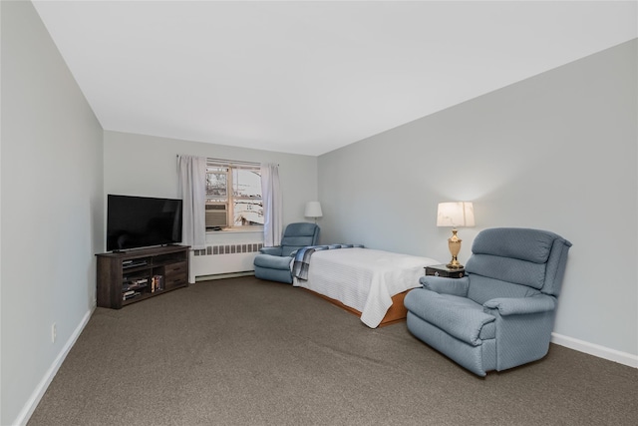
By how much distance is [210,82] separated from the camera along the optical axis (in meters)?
2.91

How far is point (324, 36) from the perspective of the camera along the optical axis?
2.20m

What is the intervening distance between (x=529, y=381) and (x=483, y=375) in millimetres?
321

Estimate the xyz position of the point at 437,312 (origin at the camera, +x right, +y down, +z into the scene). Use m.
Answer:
(0.95, 0.80, 2.38)

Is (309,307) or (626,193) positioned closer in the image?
(626,193)

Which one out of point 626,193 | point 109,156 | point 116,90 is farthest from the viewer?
point 109,156

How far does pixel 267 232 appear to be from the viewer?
5.69 m

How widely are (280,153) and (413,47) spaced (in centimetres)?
394

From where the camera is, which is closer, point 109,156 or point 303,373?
point 303,373

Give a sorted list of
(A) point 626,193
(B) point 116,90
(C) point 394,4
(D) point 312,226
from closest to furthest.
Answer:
1. (C) point 394,4
2. (A) point 626,193
3. (B) point 116,90
4. (D) point 312,226

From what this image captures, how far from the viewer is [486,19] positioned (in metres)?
2.02

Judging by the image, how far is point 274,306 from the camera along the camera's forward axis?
374 cm

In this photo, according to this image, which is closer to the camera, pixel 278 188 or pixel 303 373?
pixel 303 373

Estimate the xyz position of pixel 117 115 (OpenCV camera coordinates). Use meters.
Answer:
(-2.62, -1.27, 3.86)

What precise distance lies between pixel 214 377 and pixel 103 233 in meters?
3.33

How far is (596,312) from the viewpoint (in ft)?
7.98

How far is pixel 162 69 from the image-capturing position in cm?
267

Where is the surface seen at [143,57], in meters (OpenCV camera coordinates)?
(-1.47, -1.30, 2.47)

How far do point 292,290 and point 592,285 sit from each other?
11.2 feet

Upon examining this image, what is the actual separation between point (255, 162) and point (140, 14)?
12.4 ft

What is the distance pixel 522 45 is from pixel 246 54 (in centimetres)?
219

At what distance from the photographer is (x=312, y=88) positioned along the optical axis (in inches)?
121

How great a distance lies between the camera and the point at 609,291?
93.7 inches
